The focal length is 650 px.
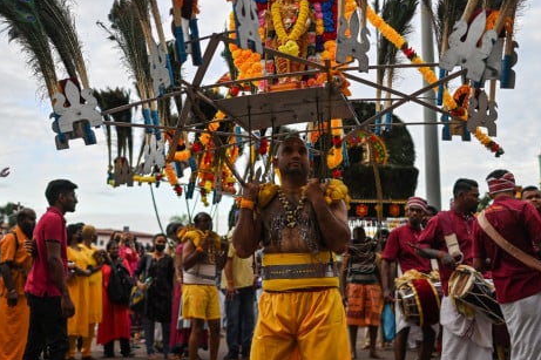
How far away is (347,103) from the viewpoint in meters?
4.63

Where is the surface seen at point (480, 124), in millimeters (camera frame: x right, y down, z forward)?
(1468, -385, 4480)

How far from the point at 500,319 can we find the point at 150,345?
6.99 meters

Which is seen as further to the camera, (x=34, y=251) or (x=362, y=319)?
(x=362, y=319)

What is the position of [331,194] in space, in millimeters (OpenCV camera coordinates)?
(406, 93, 4319)

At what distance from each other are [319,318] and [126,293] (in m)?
7.90

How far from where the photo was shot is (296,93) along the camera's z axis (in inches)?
176

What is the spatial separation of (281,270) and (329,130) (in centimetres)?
97

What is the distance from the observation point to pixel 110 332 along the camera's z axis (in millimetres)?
11414

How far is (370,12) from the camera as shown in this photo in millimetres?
7197

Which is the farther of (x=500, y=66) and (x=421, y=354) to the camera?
(x=421, y=354)

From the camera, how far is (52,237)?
5972 mm

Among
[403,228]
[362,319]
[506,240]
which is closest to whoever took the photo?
[506,240]

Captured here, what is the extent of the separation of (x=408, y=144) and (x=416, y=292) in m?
13.9

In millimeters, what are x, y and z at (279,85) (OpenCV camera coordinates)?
(99, -999, 6805)

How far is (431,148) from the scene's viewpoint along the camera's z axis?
10232mm

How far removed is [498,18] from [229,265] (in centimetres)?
695

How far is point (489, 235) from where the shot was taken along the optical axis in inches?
204

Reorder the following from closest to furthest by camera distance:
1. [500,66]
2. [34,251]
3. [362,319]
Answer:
[500,66], [34,251], [362,319]

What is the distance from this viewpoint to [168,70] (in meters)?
4.24

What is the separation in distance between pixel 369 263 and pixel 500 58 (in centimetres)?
712

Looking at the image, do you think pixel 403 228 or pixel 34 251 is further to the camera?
pixel 403 228

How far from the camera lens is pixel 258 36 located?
3815 mm
